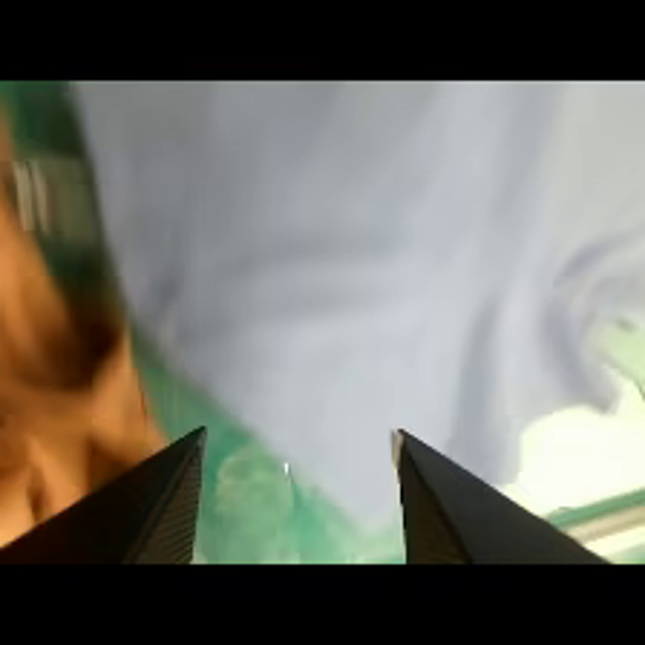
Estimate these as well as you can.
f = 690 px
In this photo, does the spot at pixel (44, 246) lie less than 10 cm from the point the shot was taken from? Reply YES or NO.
NO

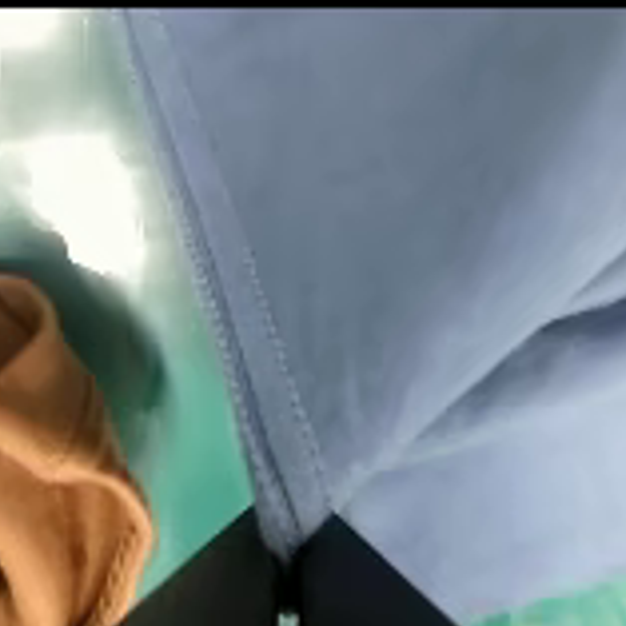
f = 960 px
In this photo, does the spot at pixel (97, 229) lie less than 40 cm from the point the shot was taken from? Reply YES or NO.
YES

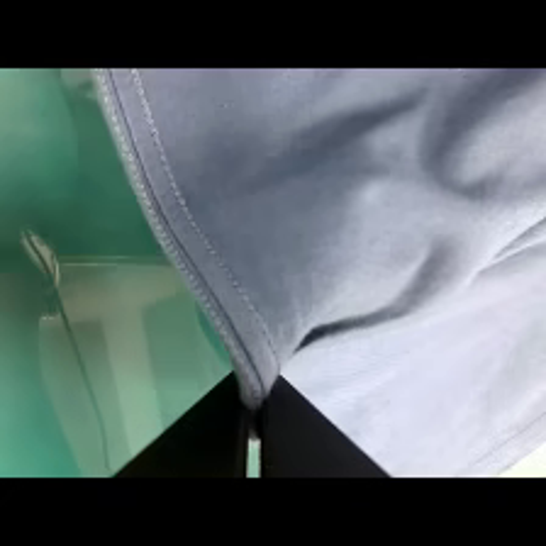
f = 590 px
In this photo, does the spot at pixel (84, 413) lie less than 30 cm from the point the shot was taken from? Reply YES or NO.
YES

